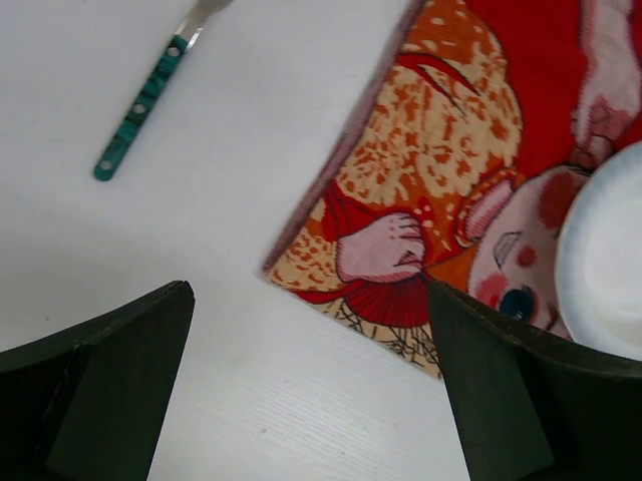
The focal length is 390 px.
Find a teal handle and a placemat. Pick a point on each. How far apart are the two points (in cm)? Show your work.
Teal handle: at (145, 100), depth: about 27.2 cm
Placemat: at (496, 102), depth: about 31.7 cm
Offset across the image: about 26.5 cm
Depth offset = 31.7 - 27.2 = 4.5 cm
Straight-line distance = sqrt(offset across the image^2 + depth offset^2) = sqrt(26.5^2 + 4.5^2) = 26.9 cm
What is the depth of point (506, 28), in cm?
31.1
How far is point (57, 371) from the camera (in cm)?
7.5
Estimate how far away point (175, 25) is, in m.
0.278
